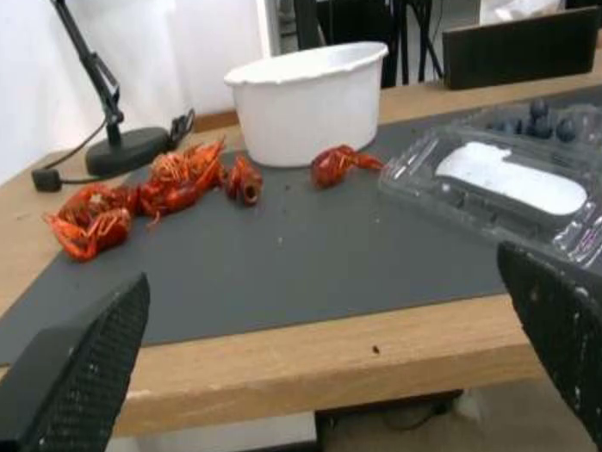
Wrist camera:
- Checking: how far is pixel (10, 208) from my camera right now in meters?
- about 0.614 metres
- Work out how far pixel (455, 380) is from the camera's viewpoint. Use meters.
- about 0.252 metres
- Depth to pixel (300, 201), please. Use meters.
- about 0.460 metres
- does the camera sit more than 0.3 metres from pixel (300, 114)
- yes
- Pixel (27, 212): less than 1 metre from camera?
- yes
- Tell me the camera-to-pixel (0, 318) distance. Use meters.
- about 0.356 metres
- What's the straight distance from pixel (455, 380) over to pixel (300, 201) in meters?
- about 0.244 metres
